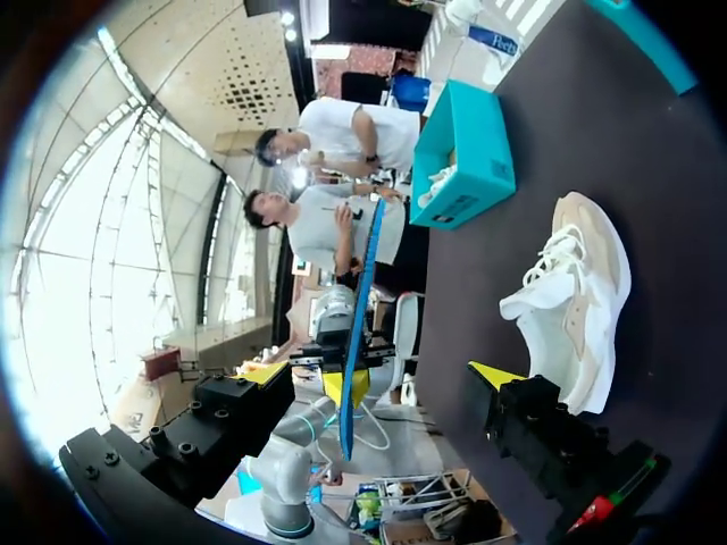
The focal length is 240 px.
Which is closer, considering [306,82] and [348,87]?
[306,82]

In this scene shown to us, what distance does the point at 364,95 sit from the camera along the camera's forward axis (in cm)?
499.2

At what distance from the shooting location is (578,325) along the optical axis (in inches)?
6.44

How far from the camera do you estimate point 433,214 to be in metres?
0.62

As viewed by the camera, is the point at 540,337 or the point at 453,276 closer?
the point at 540,337

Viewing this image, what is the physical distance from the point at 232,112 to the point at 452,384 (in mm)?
7283

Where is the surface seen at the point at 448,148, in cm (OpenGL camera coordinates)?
(24.0, 45.8, -72.2)

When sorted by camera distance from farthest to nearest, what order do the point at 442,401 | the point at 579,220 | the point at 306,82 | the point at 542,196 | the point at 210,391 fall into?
the point at 306,82, the point at 442,401, the point at 542,196, the point at 579,220, the point at 210,391

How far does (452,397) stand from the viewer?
0.60 m

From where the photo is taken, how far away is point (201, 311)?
5.01 m

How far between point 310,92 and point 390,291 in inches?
248.19

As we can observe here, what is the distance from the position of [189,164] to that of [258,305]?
475.8 centimetres

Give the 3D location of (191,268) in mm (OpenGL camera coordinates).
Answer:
(-4711, 270, -4632)

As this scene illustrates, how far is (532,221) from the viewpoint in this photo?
365mm

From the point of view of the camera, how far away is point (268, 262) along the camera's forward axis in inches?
280.87

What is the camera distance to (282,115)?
16.524 feet

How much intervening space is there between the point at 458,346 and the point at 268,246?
757.3 centimetres

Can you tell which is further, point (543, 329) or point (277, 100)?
point (277, 100)

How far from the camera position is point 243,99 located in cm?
411.1

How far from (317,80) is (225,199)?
422.5cm

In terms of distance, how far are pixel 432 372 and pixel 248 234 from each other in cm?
713.9

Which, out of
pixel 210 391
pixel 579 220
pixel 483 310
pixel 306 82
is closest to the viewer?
pixel 210 391

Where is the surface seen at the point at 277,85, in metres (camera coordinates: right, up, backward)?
(-2.516, 4.791, -4.054)
